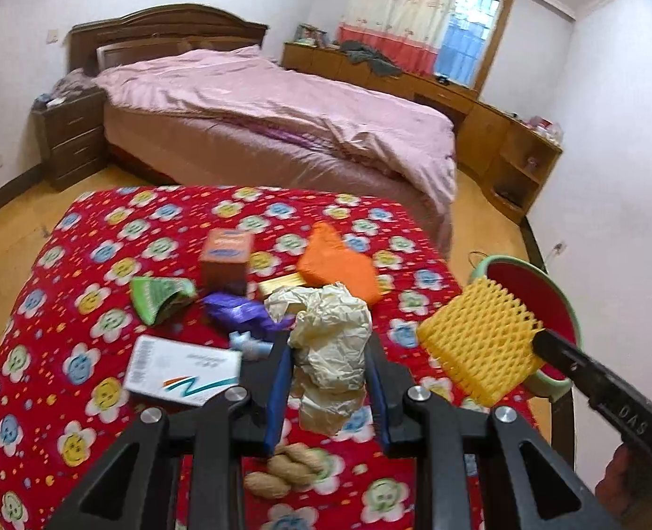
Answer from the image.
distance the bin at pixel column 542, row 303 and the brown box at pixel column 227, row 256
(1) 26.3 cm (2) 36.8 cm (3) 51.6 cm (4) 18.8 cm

(3)

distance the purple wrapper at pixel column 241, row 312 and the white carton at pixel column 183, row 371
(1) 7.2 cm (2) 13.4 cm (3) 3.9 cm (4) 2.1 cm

(1)

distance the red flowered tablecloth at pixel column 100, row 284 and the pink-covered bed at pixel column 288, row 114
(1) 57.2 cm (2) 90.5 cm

(2)

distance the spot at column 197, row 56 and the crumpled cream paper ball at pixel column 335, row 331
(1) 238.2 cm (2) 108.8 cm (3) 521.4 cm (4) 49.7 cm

(1)

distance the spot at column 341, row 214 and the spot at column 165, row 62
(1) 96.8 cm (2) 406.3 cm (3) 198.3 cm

(3)

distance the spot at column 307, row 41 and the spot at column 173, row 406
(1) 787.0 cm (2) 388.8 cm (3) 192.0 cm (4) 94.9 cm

(2)

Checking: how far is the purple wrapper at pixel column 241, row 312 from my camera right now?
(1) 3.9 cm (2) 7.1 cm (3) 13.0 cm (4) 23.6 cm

(4)

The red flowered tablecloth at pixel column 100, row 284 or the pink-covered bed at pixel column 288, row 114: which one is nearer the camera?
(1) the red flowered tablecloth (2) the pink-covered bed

(1)

